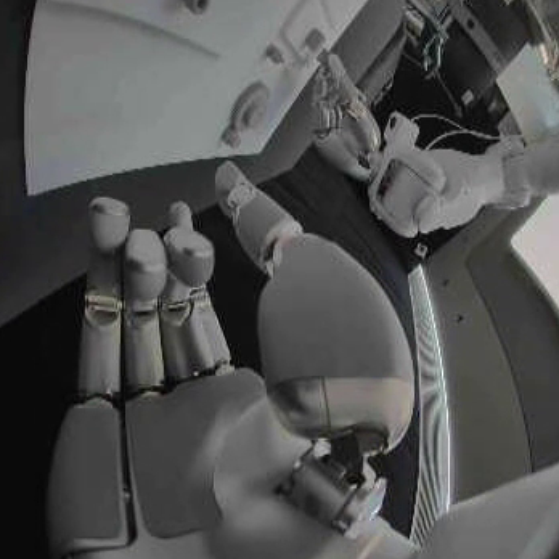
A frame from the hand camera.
Work out how far the spot at pixel (163, 69) is from the camera's viewpoint. In m, please.
0.109 metres
How far does the spot at pixel (214, 89) lie from the point of view of this shot? In m, please.
0.168 metres
Judging by depth only, is the spot at pixel (172, 47) nearer to the viewer than the spot at pixel (142, 29)? Answer yes or no.
no
From the camera, how far is the spot at pixel (158, 212)? In m, please.
0.273 metres
which is nearer, the spot at pixel (98, 132) or the spot at pixel (76, 206)
the spot at pixel (98, 132)
Measure how far the spot at pixel (142, 29) and the spot at pixel (172, 47) are from each other. In m, please.
0.030 metres
distance from the spot at pixel (98, 132) to the spot at pixel (214, 89)? In m, please.
0.115 metres
